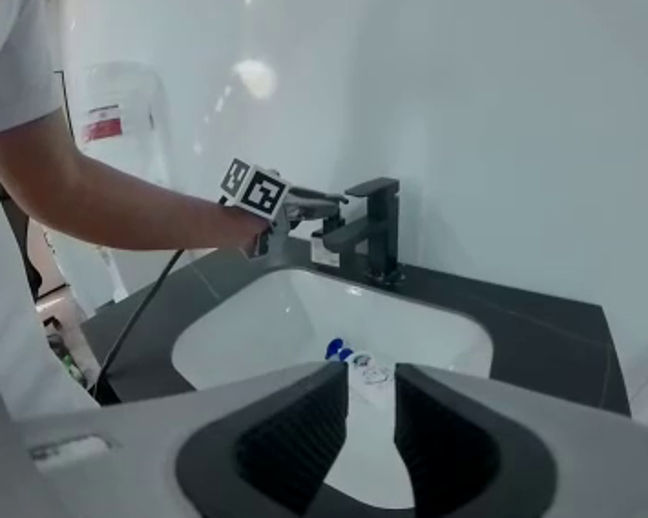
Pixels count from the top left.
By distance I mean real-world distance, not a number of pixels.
Kindly provide the distance between the point at (413, 301) and the point at (453, 123). Round it. Don't use digits.

thirty centimetres

Estimate how far from the lens the point at (236, 312) is. Round it. Don't use digits.

forty-nine centimetres

Distance, the point at (218, 309) to the point at (203, 84)? Round it. Don't use digits.

sixty-one centimetres

What depth does the camera see the point at (592, 232) at? Round it. Don't use digits.

thirty-one centimetres

Is distance camera to the point at (203, 84) smaller than 40 centimetres? Reply YES or NO.

NO

